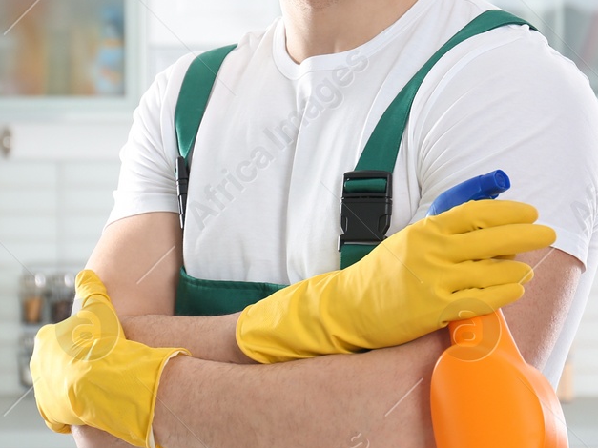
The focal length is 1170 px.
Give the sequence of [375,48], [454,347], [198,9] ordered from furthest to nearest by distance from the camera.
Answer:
[198,9]
[375,48]
[454,347]

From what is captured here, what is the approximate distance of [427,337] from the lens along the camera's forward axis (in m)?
0.91

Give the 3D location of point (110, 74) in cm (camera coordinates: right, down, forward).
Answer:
(-39, -31, 238)

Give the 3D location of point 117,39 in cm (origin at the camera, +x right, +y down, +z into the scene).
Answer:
(-37, -38, 237)

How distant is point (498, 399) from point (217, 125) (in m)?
0.44

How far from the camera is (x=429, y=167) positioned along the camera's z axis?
958mm

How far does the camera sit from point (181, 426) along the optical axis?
96cm

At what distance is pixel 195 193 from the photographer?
111 centimetres

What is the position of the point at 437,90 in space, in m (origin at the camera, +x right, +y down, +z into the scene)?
(0.12, -0.11, 0.98)

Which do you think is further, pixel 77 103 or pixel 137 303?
pixel 77 103

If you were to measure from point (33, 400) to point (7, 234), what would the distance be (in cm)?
39

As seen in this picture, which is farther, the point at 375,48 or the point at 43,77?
the point at 43,77

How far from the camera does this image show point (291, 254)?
1.03 meters

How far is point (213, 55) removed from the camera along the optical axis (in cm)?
120

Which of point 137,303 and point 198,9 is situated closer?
point 137,303

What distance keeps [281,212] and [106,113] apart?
1.39m

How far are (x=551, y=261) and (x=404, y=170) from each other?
0.15 metres

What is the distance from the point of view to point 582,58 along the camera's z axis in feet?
7.74

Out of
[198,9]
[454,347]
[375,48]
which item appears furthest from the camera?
[198,9]

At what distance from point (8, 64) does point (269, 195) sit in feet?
4.87

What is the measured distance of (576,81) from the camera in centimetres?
97

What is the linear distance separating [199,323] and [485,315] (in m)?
0.28

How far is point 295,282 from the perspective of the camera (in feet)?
3.41
